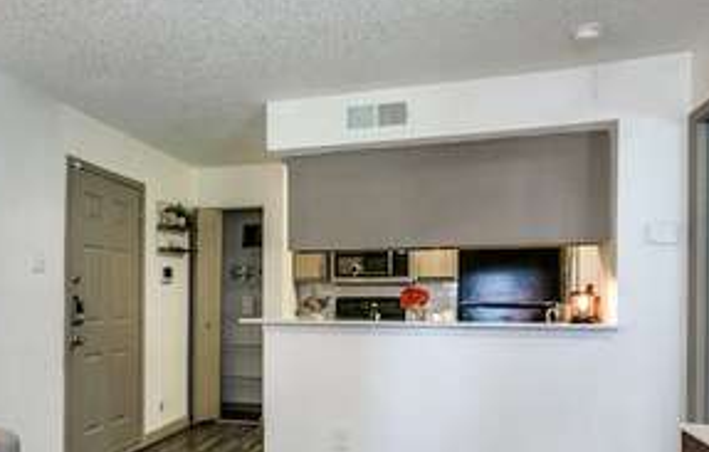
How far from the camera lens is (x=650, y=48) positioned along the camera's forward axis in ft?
11.4

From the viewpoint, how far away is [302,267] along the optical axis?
5653mm

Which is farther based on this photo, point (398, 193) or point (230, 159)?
point (230, 159)

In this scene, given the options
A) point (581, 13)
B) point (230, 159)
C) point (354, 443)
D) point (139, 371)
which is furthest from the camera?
point (230, 159)

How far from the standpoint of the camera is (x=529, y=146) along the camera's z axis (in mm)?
3830

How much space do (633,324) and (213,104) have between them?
276 cm

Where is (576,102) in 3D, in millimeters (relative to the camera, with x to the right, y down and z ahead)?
(1157, -639, 3640)

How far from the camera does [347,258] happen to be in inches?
223

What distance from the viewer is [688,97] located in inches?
139

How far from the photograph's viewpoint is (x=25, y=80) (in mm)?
3364

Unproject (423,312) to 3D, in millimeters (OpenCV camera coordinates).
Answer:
(482, 694, 4727)

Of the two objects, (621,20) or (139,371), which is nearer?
(621,20)

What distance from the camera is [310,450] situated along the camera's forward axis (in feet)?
11.9

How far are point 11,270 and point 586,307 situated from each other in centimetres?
344

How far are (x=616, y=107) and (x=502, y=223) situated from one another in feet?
2.70

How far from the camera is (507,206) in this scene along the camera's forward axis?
380 cm

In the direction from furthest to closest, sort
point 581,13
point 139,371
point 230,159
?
point 230,159 > point 139,371 > point 581,13

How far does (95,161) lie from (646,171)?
3390 millimetres

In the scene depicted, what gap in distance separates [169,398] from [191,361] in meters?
0.51

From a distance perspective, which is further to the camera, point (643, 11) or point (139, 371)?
point (139, 371)

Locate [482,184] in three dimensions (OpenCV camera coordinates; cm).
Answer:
(72, -22, 385)

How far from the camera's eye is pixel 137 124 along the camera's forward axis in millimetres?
4259

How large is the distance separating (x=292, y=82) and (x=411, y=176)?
940mm
